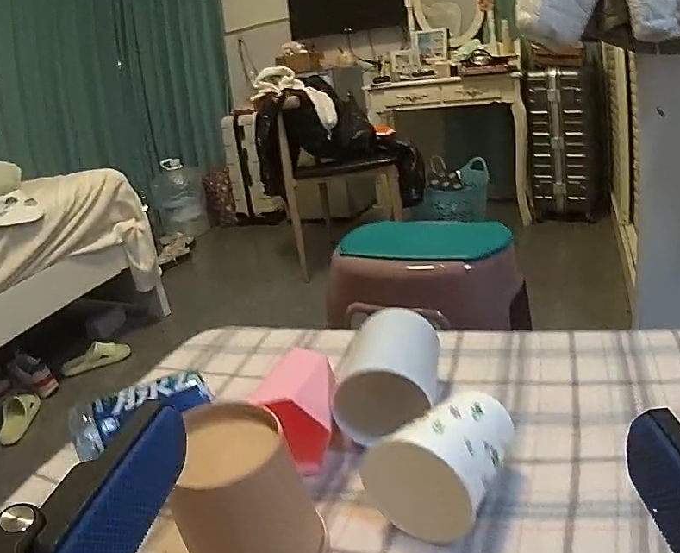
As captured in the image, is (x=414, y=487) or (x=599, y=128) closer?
(x=414, y=487)

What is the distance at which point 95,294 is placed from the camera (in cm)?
208.8

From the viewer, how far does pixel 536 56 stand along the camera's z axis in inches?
84.15

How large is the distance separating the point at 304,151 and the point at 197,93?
5.940 ft

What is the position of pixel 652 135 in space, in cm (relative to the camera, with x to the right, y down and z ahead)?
(71.2, -32.4, 103.8)

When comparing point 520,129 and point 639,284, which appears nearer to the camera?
point 639,284

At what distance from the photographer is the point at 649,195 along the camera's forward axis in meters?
1.096

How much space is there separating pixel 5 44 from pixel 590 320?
3.475 m

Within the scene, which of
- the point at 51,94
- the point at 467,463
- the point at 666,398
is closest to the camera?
the point at 467,463

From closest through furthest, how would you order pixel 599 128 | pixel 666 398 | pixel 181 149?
pixel 666 398 < pixel 599 128 < pixel 181 149

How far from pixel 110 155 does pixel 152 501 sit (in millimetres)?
3973

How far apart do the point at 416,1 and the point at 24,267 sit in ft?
7.363

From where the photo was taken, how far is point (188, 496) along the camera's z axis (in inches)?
9.47

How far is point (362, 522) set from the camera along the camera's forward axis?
310 millimetres

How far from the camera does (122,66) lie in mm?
3605

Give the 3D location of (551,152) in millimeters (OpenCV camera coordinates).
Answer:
(941, -558, 2210)

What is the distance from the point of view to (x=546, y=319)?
5.087 ft

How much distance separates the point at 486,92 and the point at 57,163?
8.888 feet

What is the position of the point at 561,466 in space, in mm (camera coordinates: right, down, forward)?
(143, 128, 316)

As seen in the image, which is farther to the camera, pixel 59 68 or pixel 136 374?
pixel 59 68

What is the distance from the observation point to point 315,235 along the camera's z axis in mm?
2717

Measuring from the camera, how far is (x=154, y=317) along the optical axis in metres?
2.041

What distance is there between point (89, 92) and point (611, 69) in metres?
3.297
